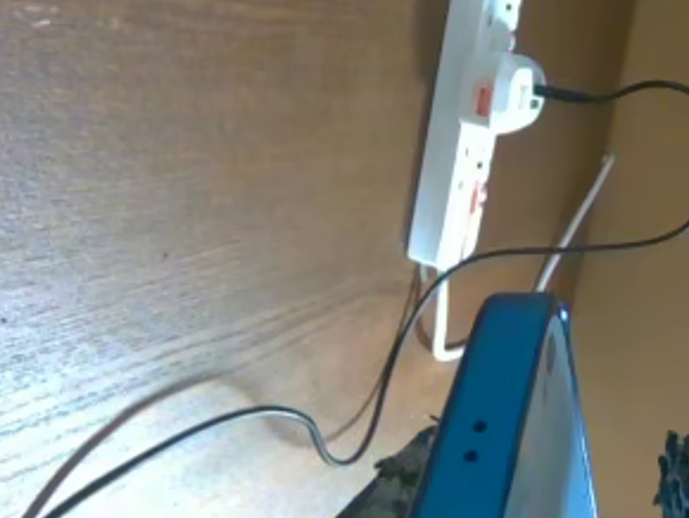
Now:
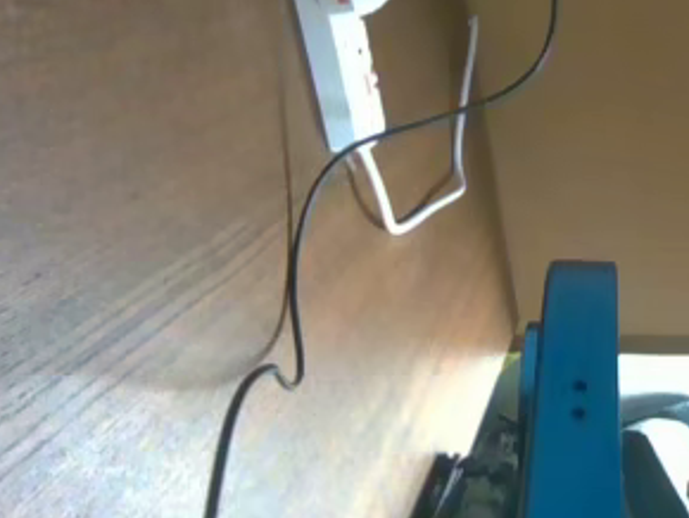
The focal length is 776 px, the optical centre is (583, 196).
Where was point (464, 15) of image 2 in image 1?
[600, 152]
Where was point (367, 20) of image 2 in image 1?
[499, 137]
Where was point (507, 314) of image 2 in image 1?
hidden
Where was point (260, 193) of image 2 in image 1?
[310, 284]
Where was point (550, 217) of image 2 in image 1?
[609, 386]
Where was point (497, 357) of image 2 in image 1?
hidden
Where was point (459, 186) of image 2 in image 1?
hidden
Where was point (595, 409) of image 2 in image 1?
on the gripper
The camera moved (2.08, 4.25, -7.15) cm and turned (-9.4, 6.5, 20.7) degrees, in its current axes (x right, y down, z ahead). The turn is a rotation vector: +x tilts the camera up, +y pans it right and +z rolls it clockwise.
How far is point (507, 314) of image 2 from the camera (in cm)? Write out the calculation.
Same point in image 1: hidden, so can't triangulate
Estimated depth ≈ 104.0 cm
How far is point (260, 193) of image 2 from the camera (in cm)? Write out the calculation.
Same point in image 1: (310, 284)
Lens distortion: small
Corrected for the turn = (310, 284) rotated by (9.4, -6.5, -20.7) degrees = (242, 270)
Shift in y = 270 - 193 = 77 px
Pixels from centre = 270 - 196 = 74 px
Depth = (focal length · move down - pixels from centre · move ahead) / shift = (776 · 4.25 - 74 · (-7.15)) / 77 = (3298 - (-529.1)) / 77 = 3827.1 / 77 = 49.7 cm
